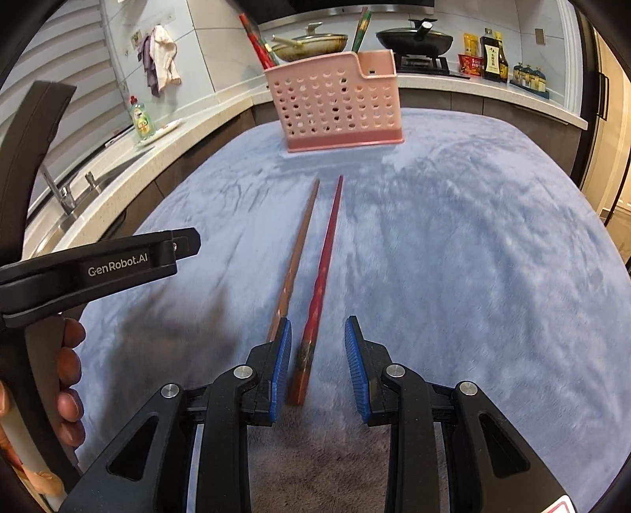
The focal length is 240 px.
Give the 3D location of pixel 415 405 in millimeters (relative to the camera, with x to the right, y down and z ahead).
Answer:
(30, 42, 61)

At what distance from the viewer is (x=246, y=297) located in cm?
18.5

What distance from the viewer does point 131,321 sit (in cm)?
19.3

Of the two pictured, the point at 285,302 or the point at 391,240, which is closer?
the point at 285,302

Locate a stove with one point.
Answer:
(430, 66)

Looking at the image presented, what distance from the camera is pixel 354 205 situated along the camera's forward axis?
0.758 feet

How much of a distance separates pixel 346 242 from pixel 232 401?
15.8cm

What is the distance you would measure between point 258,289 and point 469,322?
0.154 metres

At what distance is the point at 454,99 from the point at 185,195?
0.806 meters

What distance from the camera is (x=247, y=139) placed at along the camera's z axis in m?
0.485

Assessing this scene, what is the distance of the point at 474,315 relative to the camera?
13.1cm

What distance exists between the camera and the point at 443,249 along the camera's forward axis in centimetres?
17.2

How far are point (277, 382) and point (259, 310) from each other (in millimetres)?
101

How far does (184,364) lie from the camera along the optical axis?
0.153 meters

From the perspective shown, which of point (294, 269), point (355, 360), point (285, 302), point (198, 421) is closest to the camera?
point (198, 421)

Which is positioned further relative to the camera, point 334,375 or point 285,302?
point 285,302

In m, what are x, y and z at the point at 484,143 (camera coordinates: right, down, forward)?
(0.268, -0.195, 0.286)

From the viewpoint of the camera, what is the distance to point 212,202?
30.7 cm
